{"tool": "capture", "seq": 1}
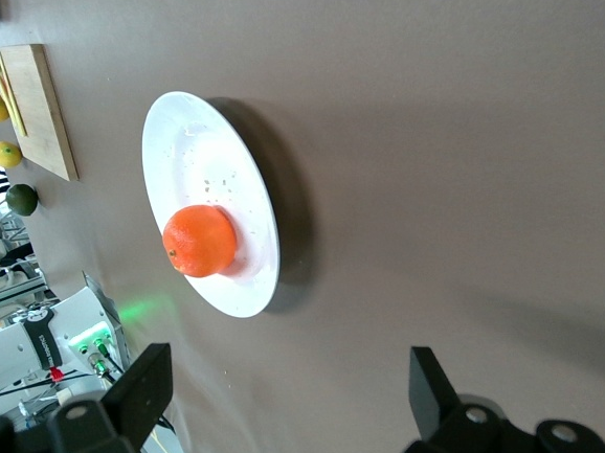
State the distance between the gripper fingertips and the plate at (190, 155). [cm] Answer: 30.4cm
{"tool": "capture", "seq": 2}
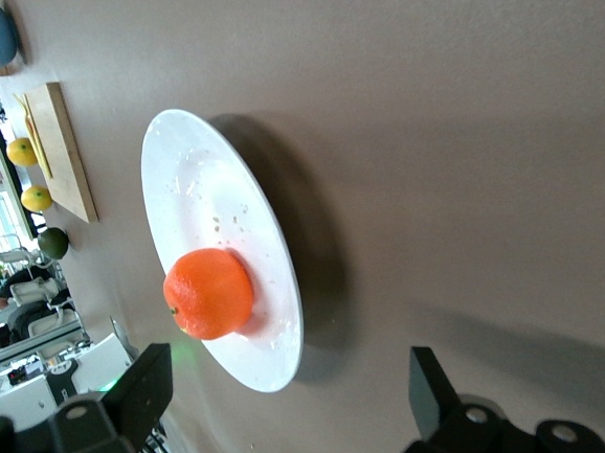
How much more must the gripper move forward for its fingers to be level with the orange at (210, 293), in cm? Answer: 13.6cm
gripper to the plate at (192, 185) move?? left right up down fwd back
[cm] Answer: 9.8cm to the left; 5.7cm up; 19.2cm forward
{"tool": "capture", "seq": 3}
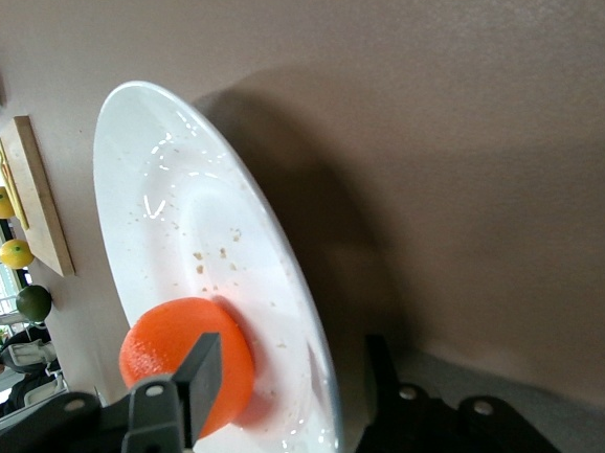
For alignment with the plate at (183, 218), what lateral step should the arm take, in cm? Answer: 7.0cm to the left
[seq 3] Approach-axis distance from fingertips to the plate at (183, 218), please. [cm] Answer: 8.2cm
